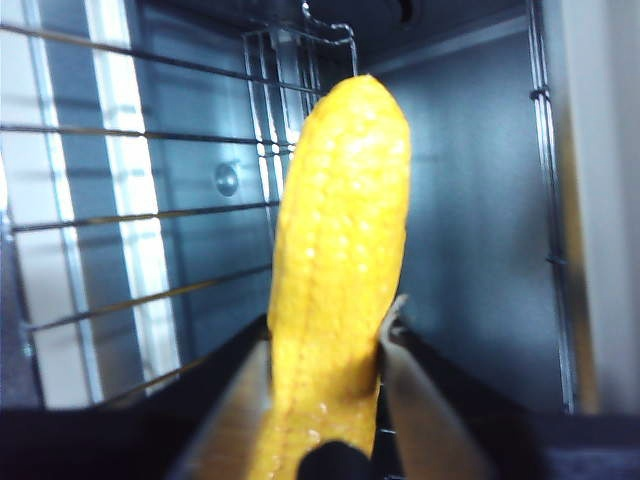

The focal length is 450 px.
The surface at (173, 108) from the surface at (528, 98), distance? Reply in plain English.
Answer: Straight line: 19.9 centimeters.
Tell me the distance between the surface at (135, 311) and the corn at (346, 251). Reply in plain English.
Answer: It comes to 13.5 centimeters.
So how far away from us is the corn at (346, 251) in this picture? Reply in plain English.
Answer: About 10.9 centimeters.
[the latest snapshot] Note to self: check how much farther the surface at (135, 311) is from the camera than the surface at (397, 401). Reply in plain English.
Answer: My estimate is 9.2 centimeters.
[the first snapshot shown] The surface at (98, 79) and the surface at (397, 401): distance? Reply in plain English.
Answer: That's roughly 18.0 centimeters.
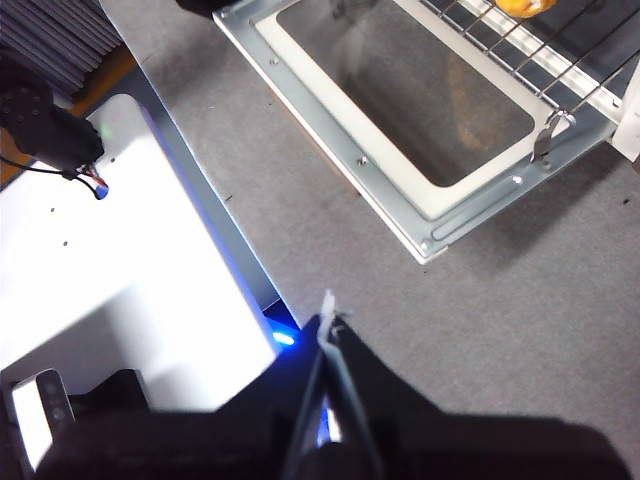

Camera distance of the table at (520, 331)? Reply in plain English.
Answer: 32.6 centimeters.
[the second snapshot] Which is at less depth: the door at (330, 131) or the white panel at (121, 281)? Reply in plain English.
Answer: the door
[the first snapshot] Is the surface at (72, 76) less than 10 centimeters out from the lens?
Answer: nope
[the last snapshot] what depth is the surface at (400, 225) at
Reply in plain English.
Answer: The depth is 29.9 centimeters.
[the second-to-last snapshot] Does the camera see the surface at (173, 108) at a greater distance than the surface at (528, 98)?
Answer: nope
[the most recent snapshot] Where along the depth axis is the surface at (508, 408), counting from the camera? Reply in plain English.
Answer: It's roughly 31.7 centimeters from the lens.
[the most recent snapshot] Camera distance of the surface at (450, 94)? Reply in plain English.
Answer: Its depth is about 38.8 centimeters.
